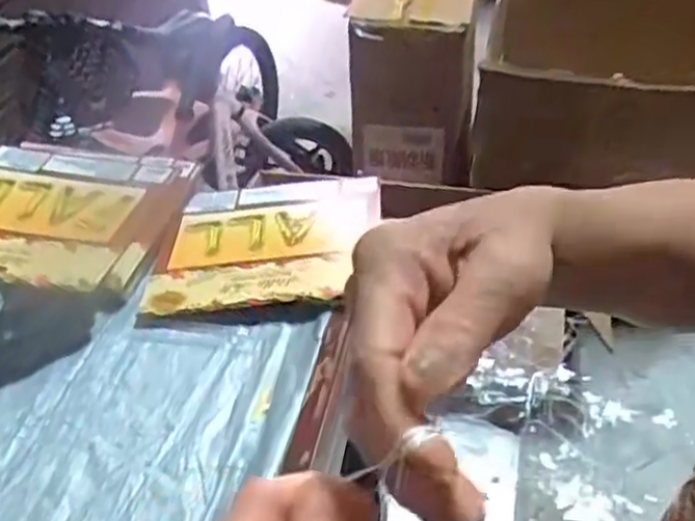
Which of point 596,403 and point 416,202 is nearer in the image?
point 596,403

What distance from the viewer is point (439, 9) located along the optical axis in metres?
2.40

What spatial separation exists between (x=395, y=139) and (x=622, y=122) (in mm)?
526

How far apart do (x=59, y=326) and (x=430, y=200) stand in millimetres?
1013

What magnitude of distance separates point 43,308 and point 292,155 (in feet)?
4.26

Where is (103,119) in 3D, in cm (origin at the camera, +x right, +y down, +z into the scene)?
(-42.1, -24.3, 124.3)

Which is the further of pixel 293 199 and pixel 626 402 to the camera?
pixel 626 402

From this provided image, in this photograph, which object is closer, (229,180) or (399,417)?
(399,417)

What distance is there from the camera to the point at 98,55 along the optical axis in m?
1.23

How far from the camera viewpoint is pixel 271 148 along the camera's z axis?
1781mm

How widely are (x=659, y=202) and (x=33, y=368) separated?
17.66 inches

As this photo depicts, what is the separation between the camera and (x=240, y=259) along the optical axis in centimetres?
59.7

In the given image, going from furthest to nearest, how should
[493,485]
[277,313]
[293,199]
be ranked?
[493,485], [293,199], [277,313]

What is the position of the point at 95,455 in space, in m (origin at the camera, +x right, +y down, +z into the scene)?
(-0.166, 0.128, 0.475)

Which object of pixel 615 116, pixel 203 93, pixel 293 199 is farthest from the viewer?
pixel 203 93

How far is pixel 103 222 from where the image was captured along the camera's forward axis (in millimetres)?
621

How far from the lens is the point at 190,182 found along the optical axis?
652 millimetres

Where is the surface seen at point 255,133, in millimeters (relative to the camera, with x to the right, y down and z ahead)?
(-227, -312, 1761)

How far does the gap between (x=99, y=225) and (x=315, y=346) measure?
9.18 inches

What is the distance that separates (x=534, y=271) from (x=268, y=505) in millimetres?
129

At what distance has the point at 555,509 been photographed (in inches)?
47.53

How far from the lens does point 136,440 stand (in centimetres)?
48.0

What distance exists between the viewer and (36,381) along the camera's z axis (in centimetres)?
52.9
